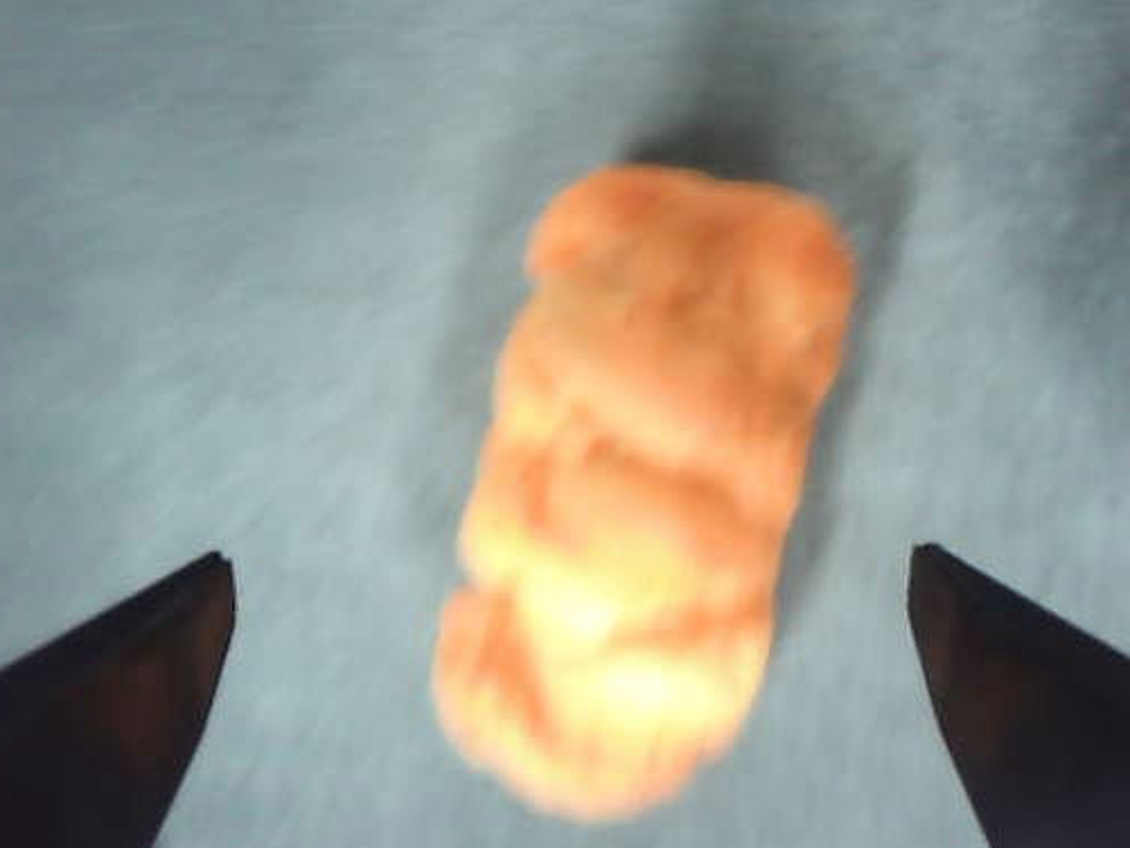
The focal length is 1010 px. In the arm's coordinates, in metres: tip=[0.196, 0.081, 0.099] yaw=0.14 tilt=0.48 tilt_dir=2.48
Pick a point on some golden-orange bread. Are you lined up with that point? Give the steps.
Golden-orange bread: pixel (675, 341)
Spot straight below the gripper: (653, 523)
Offset right in the picture ≈ 0.002 m
Offset up in the picture ≈ 0.028 m
Picture right, in the arm's axes = (cos(yaw), sin(yaw)) = (cos(0.14), sin(0.14)) = (0.990, 0.140)
Picture up, in the arm's axes = (-sin(yaw), cos(yaw)) = (-0.140, 0.990)
Move = offset right × picture right + offset up × picture up = 0.002 × (0.990, 0.140) + 0.028 × (-0.140, 0.990) = (-0.002, 0.028) m
Goal = tip + move = (0.196, 0.081) + (-0.002, 0.028) = (0.194, 0.109) m
Length of the move = √((-0.002)² + 0.028²) = 0.028 m
Lined up (within 0.02 m)? 0.028 ≥ 0.02, so no
